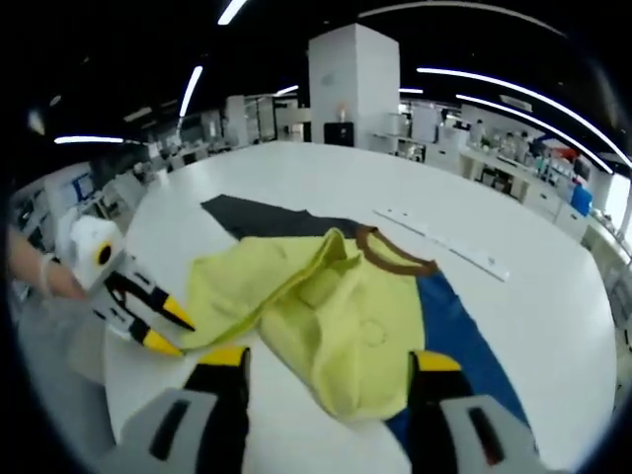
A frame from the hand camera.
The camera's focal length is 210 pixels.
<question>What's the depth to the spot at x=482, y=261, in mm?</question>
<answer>Looks like 291mm.</answer>
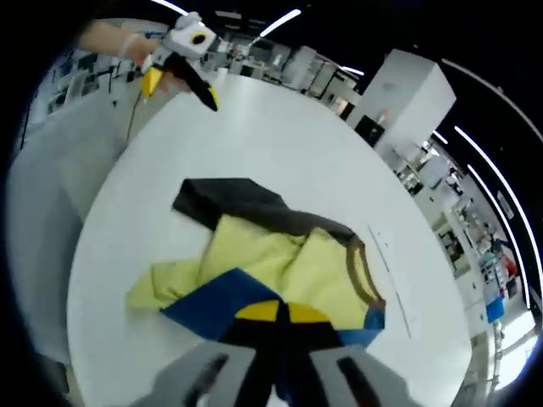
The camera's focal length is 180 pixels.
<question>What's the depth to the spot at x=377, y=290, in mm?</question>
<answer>Looks like 290mm.</answer>
